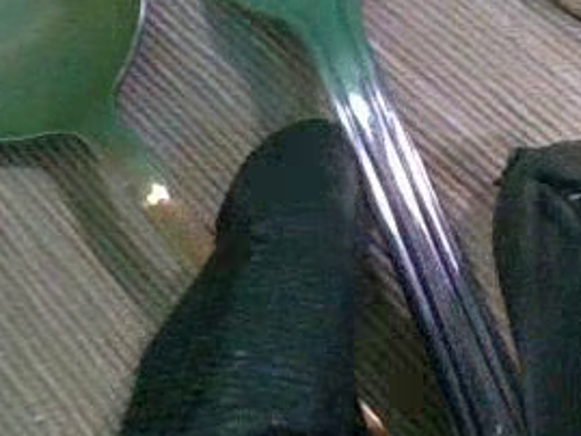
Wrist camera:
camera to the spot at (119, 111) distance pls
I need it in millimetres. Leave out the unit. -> 120
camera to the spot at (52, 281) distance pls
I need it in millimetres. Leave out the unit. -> 120
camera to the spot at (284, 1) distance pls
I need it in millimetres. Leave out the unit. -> 113
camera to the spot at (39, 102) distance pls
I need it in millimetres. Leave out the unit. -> 120
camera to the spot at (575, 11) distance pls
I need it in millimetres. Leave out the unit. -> 111
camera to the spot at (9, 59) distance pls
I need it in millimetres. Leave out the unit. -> 120
